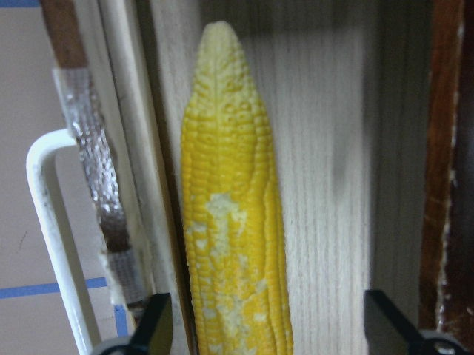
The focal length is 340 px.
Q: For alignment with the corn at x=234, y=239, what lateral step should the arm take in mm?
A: left by 14 mm
